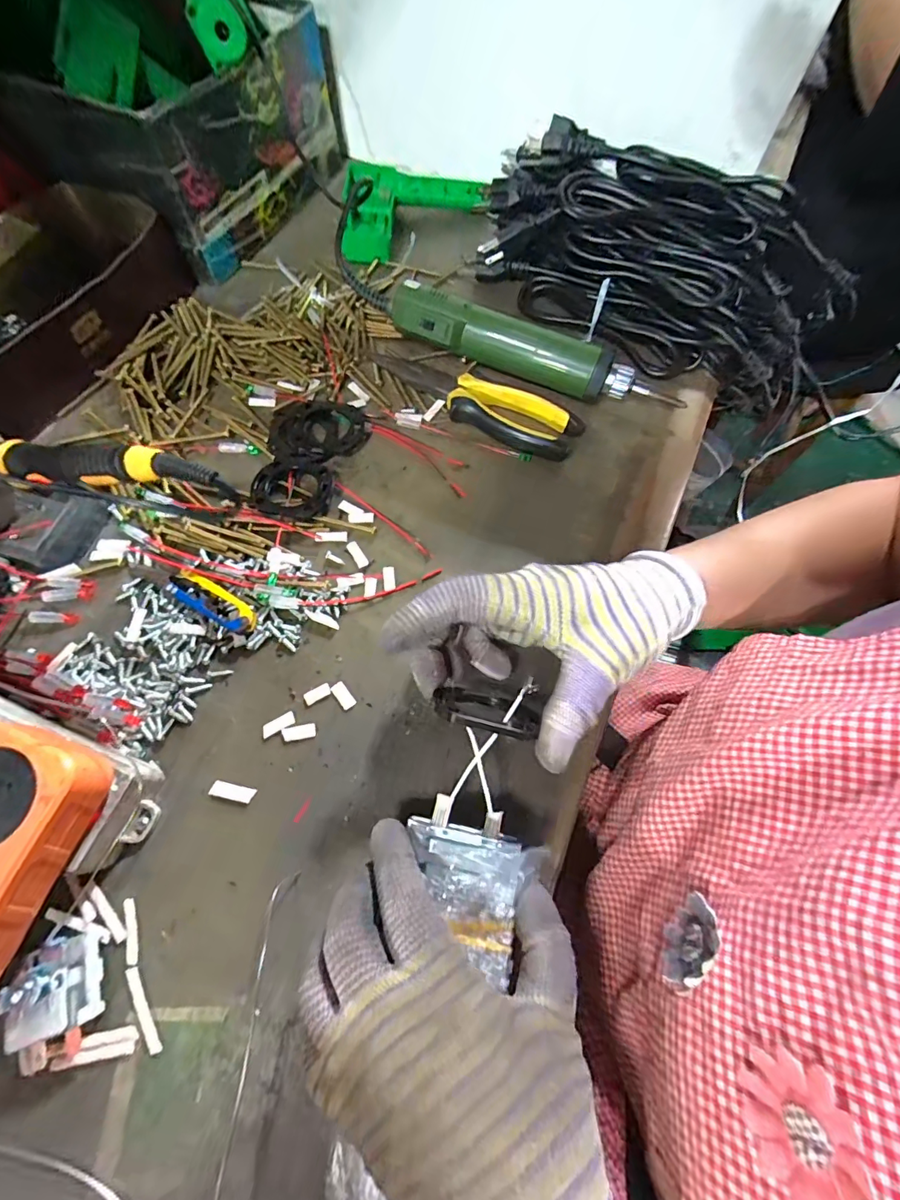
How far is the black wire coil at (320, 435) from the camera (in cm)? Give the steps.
Edge pixels: (269, 428), (371, 435)
Real size across the view ≈ 8.1 cm
Apparent size = √((371 − 269)² + (435 − 428)²) = 102 px
Focal length ≈ 470 px
Depth = focal length × real size ÷ apparent size = 470 × 8.1 ÷ 102 = 37.3 cm
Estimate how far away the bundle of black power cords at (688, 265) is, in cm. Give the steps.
Edge pixels: (494, 179), (841, 313)
Real size across the view ≈ 33.6 cm
Apparent size = √((841 − 494)² + (313 − 179)²) = 372 px
Depth = focal length × real size ÷ apparent size = 470 × 33.6 ÷ 372 = 42.5 cm
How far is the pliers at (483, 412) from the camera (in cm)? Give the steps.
Edge pixels: (376, 354), (572, 450)
Real size across the view ≈ 17.7 cm
Apparent size = √((572 − 376)² + (450 − 354)²) = 218 px
Depth = focal length × real size ÷ apparent size = 470 × 17.7 ÷ 218 = 38.2 cm
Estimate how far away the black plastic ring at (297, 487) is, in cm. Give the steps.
Edge pixels: (250, 491), (334, 491)
Real size across the view ≈ 6.2 cm
Apparent size = 334 − 250 = 84 px
Depth = focal length × real size ÷ apparent size = 470 × 6.2 ÷ 84 = 34.7 cm
